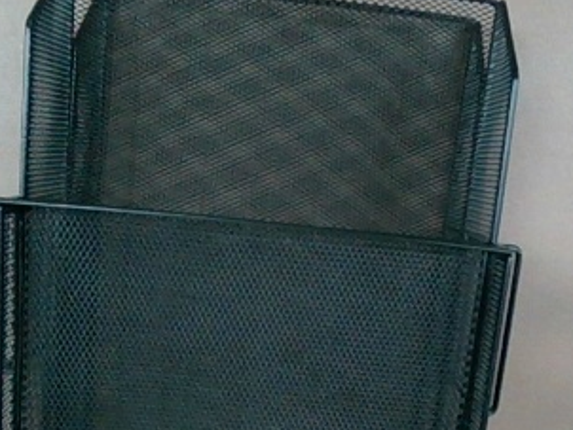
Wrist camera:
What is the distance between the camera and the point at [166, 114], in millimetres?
498 mm

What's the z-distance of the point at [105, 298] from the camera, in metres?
0.486 m

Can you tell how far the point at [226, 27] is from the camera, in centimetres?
49.4 cm

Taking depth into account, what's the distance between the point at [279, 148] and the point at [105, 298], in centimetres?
15.3 cm

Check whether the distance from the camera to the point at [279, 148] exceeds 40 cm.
yes

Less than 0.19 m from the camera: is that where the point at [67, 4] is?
no

